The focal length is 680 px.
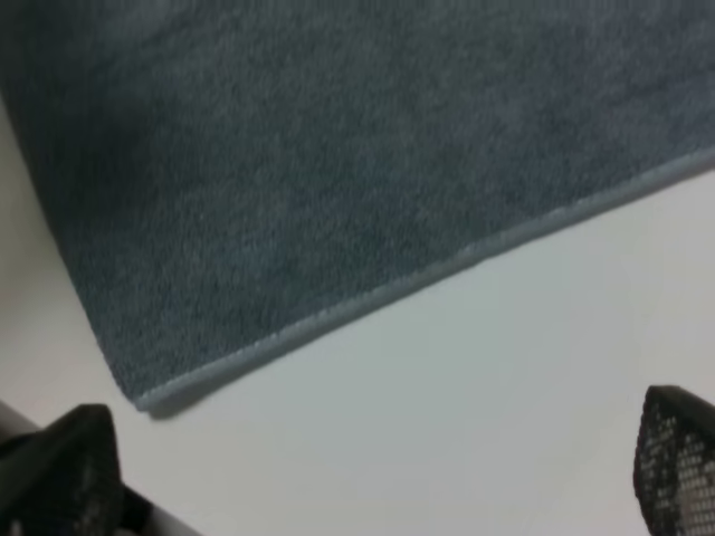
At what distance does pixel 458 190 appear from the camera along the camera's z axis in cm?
30.7

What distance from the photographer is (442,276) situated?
307mm

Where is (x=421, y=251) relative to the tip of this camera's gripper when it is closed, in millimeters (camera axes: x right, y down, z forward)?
(25, -38, 184)

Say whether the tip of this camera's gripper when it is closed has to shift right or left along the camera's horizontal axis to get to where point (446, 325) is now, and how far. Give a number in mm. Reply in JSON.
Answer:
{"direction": "right", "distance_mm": 36}

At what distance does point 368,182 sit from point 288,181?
0.121 ft

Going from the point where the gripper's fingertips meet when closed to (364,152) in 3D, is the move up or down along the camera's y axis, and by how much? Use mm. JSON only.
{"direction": "up", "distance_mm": 84}

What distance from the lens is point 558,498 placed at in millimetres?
295

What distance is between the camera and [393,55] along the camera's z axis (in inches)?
12.56

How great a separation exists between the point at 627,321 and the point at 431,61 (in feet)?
0.483

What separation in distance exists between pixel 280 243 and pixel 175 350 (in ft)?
0.223

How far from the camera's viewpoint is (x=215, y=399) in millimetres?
309

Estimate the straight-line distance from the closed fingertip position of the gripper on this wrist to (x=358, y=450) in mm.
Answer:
189

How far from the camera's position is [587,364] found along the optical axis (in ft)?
0.990

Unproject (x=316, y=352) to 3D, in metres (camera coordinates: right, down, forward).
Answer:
(-0.020, 0.038, 0.308)

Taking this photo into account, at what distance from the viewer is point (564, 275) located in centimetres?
30.6

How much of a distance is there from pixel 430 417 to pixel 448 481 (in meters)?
0.029

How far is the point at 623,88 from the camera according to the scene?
1.028ft

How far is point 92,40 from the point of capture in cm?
33.0

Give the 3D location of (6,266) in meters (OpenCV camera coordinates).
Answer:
(-0.165, -0.001, 0.320)

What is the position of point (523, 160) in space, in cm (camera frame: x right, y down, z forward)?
(7.3, -4.9, 30.6)

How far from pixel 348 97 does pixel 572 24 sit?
0.110 m

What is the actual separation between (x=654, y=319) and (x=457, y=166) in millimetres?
110
